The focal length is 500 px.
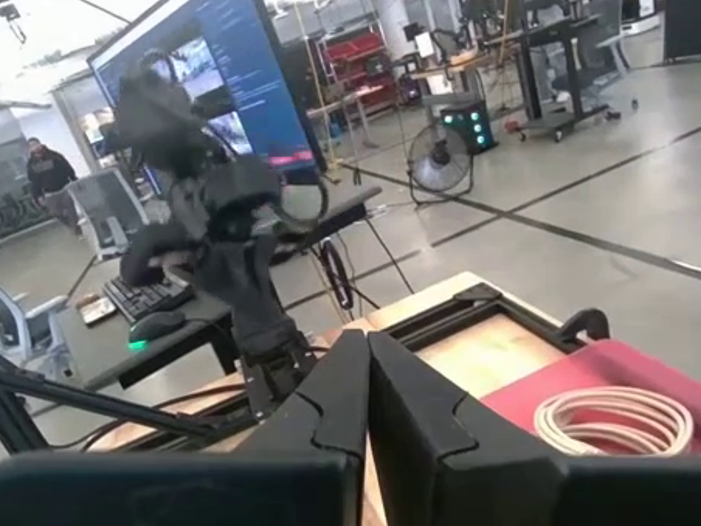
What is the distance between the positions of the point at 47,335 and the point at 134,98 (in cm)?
318.0

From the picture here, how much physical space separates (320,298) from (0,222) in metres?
3.303

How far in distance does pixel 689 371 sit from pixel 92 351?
1952 mm

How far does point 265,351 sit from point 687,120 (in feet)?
15.172

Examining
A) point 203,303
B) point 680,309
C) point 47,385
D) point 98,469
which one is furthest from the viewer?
point 680,309

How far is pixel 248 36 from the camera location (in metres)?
0.940

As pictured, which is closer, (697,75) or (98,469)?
(98,469)

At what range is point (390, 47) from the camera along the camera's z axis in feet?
17.081

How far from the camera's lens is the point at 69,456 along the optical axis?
35mm

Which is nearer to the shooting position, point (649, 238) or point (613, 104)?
point (649, 238)

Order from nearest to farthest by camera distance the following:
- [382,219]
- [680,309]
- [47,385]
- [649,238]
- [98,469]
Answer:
[98,469], [47,385], [680,309], [649,238], [382,219]

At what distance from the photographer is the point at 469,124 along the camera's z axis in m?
5.164

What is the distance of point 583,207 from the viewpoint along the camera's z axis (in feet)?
11.136

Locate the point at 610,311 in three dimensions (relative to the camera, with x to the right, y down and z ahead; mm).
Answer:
(1151, 214, 2328)

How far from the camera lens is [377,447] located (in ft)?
0.297

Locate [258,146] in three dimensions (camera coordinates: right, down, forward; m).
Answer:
(-0.199, -0.249, 1.076)

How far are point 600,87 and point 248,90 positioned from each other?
5203mm

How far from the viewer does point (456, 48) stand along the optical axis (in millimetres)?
5209

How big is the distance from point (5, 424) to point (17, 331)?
2.691 m

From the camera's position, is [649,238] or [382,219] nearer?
[649,238]

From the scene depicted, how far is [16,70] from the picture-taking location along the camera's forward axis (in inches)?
162.90

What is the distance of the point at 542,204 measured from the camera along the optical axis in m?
3.641

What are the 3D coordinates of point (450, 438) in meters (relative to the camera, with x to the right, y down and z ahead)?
(0.012, 0.022, 0.063)
